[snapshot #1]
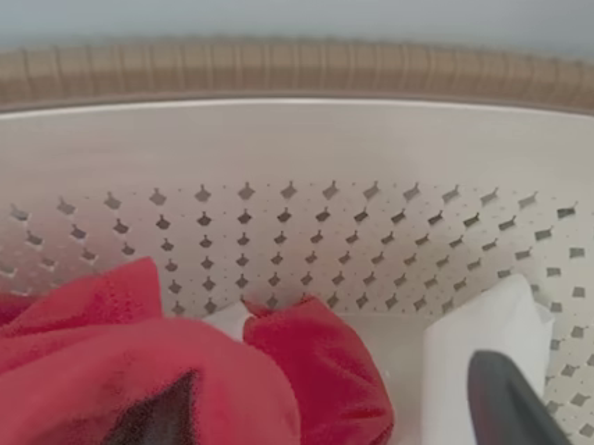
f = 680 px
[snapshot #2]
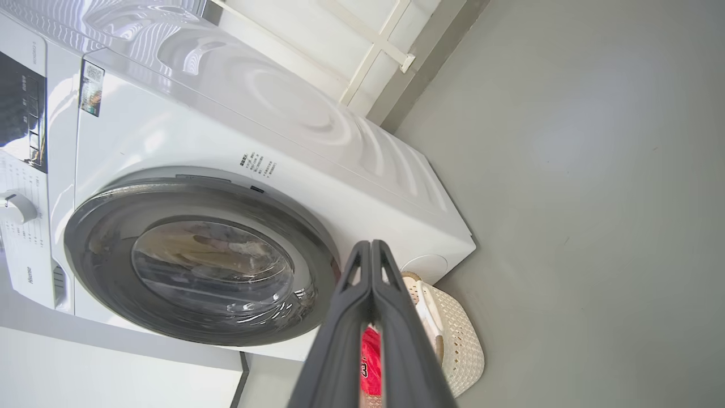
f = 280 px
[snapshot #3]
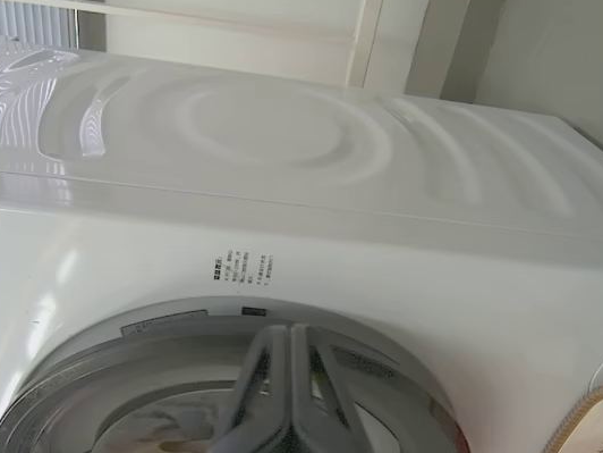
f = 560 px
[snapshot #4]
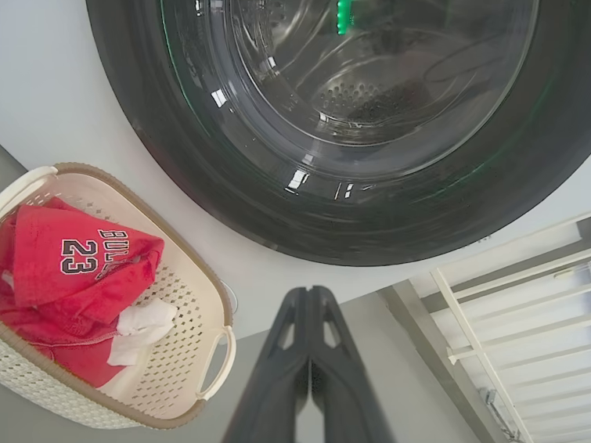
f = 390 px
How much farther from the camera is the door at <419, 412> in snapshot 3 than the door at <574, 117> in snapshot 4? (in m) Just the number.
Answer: 0.170
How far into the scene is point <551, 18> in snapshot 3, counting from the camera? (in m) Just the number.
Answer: 0.939
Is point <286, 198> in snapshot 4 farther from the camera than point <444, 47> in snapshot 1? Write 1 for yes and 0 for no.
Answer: 1
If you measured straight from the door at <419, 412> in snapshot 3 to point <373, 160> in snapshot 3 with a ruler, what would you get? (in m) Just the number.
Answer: 0.258
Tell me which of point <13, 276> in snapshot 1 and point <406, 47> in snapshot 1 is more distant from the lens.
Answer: point <13, 276> in snapshot 1
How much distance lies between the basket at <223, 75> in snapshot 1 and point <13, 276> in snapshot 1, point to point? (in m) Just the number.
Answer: 0.106
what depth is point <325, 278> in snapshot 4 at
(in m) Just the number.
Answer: 0.538
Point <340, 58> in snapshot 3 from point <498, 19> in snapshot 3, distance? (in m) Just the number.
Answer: 0.361
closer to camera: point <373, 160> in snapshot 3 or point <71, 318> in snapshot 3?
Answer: point <71, 318> in snapshot 3
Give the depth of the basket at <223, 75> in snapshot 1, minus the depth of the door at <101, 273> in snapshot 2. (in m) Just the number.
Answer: -0.321
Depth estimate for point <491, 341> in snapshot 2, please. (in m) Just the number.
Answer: 0.500
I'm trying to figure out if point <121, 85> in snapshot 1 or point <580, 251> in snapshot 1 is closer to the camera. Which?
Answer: point <121, 85> in snapshot 1
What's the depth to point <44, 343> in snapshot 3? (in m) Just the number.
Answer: 0.497
